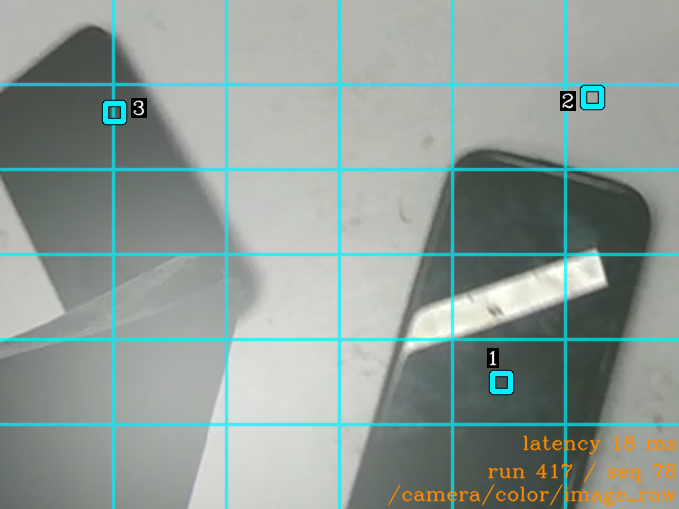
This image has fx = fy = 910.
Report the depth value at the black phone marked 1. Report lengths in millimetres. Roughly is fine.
311

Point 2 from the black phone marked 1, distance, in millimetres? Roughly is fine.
107

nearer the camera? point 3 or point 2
point 2

